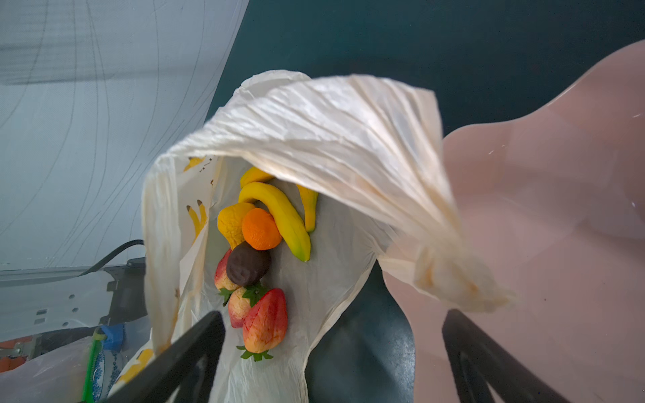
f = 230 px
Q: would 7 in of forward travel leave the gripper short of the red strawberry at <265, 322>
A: No.
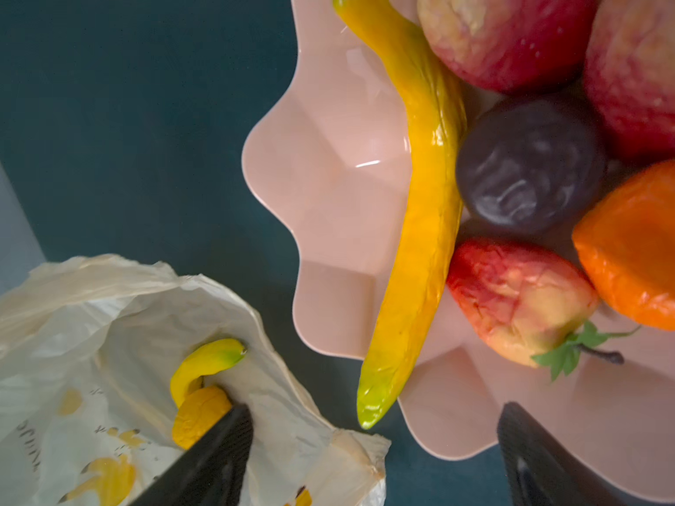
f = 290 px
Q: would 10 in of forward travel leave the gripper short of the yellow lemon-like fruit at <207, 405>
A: No.
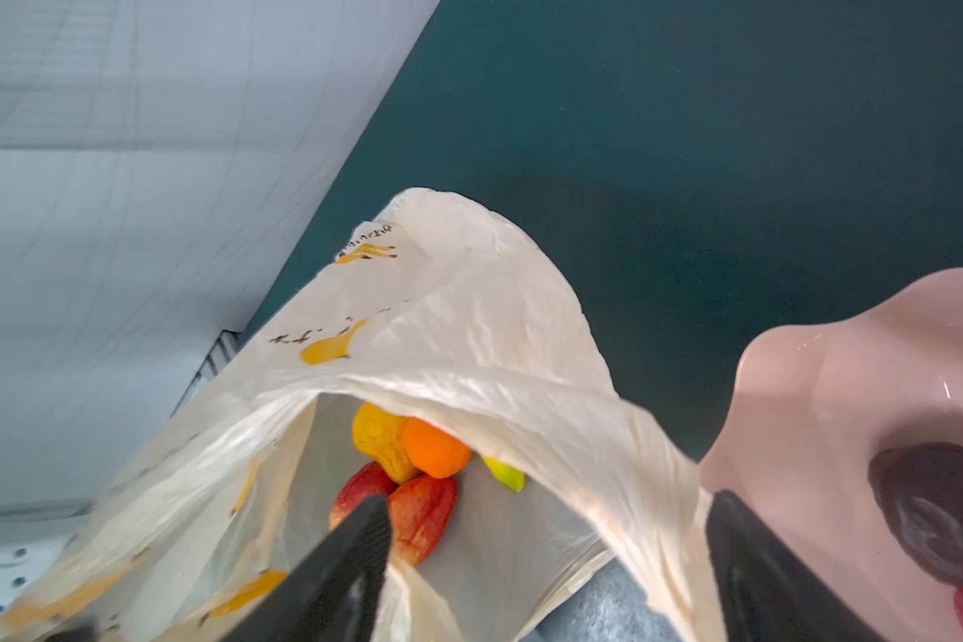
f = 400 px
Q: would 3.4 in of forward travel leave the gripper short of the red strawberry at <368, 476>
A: Yes.
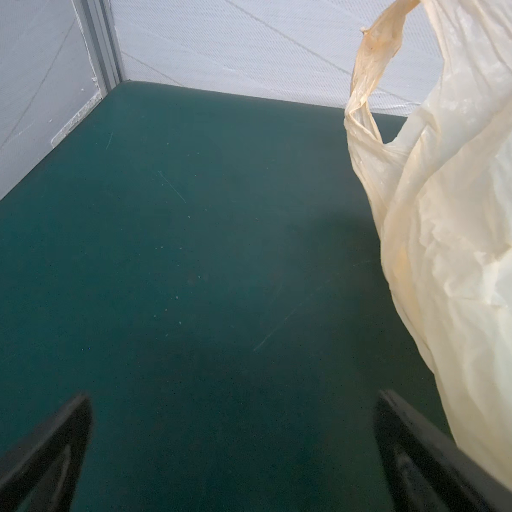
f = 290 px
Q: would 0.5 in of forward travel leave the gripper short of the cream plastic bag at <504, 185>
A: Yes.
